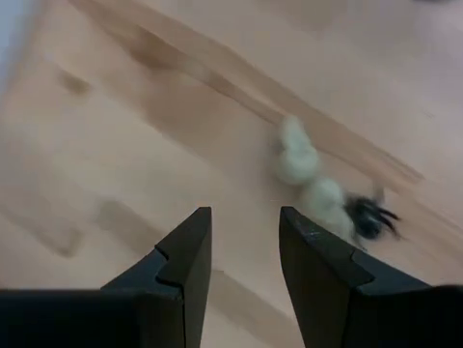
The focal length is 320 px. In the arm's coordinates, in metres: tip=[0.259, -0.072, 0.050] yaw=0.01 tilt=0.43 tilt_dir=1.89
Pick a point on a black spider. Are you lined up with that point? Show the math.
Black spider: pixel (368, 216)
Going straight down, the gripper lands at: (257, 212)
Offset right in the picture ~ 0.056 m
Offset up in the picture ~ -0.002 m
Picture right, in the arm's axes = (cos(yaw), sin(yaw)) = (cos(0.01), sin(0.01)) = (1.000, 0.010)
Picture up, in the arm's axes = (-sin(yaw), cos(yaw)) = (-0.010, 1.000)
Move = offset right * picture right + offset up * picture up = 0.056 * (1.000, 0.010) + (-0.002) * (-0.010, 1.000) = (0.056, -0.001) m
Target = tip + move = (0.259, -0.072) + (0.056, -0.001) = (0.315, -0.073) m
Length of the move = sqrt(0.056**2 + (-0.001)**2) = 0.056 m
Lined up (within 0.02 m)? 0.056 >= 0.02, so no
